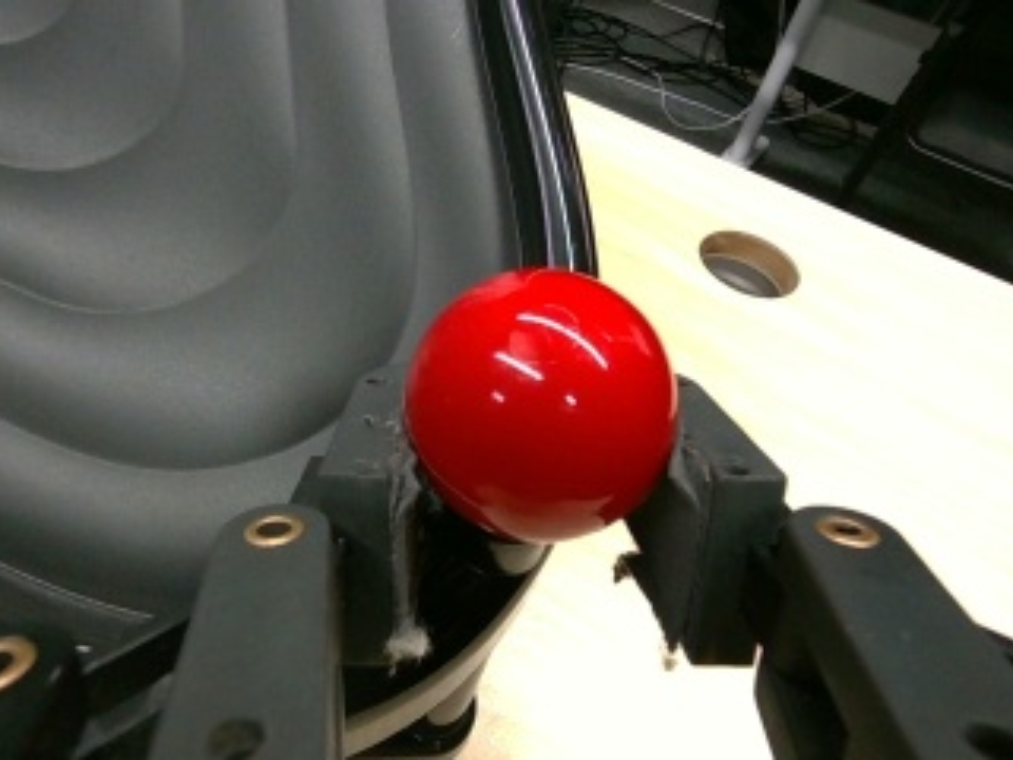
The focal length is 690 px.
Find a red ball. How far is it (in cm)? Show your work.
Pixel: (539, 378)
Edges: (481, 284), (601, 524)
Apparent size = √((601 - 481)² + (524 - 284)²) = 268 px
Actual size ≈ 3.3 cm
Depth = focal length · actual size / apparent size = 690 · 3.3 / 268 = 8.5 cm
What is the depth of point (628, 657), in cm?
20.3
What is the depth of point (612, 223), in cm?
34.3
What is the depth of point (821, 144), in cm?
171.2
